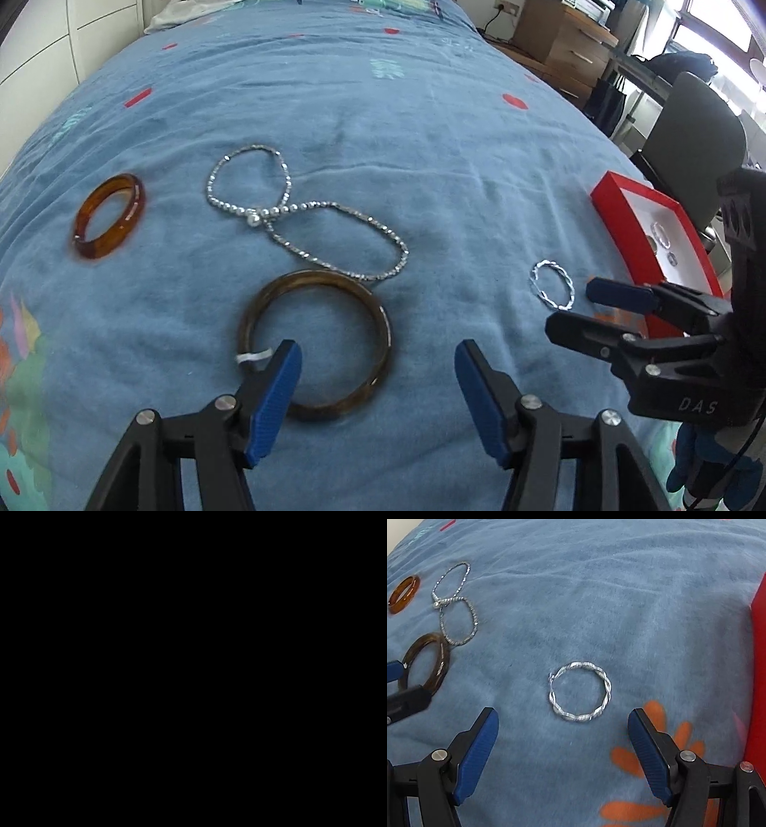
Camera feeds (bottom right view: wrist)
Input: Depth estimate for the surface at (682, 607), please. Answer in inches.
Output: Maybe 5.9 inches.
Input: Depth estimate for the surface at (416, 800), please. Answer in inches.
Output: Maybe 4.8 inches.
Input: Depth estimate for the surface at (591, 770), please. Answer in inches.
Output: Maybe 4.5 inches.
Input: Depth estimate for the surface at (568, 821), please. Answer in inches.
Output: Maybe 4.1 inches.
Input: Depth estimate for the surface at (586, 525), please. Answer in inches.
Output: Maybe 9.0 inches.
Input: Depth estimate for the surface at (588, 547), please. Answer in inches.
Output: Maybe 7.9 inches.
